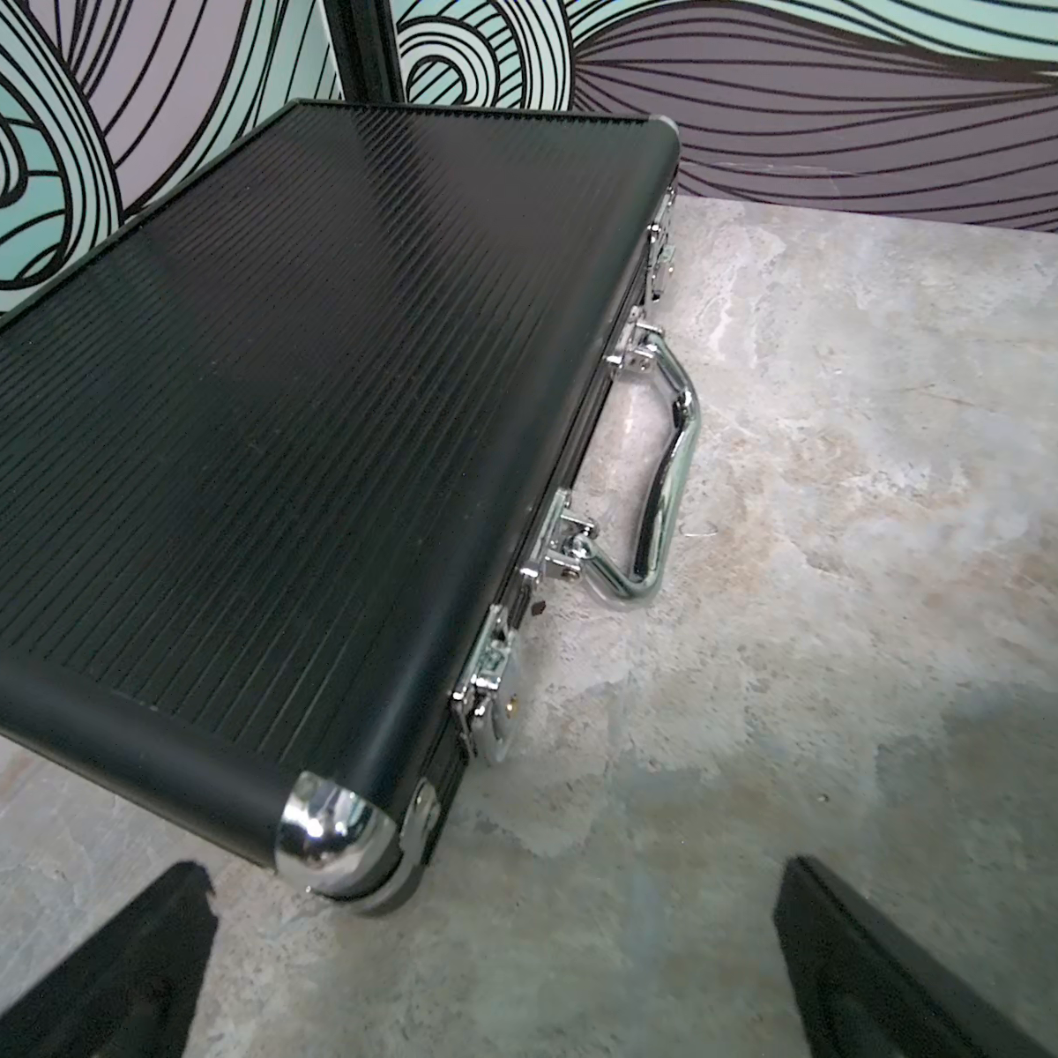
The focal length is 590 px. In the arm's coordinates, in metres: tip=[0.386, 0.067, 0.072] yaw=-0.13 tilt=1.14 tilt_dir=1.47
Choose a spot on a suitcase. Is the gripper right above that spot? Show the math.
Suitcase: pixel (202, 526)
Going straight down, the gripper lands at: (514, 924)
Error right in the image ≈ -0.071 m
Error up in the image ≈ 0.070 m
Image right, in the arm's axes = (cos(yaw), sin(yaw)) = (cos(-0.13), sin(-0.13)) = (0.992, -0.130)
Image up, in the arm's axes = (-sin(yaw), cos(yaw)) = (0.130, 0.992)
Move = error right × image right + error up × image up = -0.071 × (0.992, -0.130) + 0.070 × (0.130, 0.992) = (-0.061, 0.079) m
New position = tip + move = (0.386, 0.067) + (-0.061, 0.079) = (0.325, 0.146) m
Length of the move = √((-0.061)² + 0.079²) = 0.100 m
Lined up (within 0.02 m)? 0.100 ≥ 0.02, so no
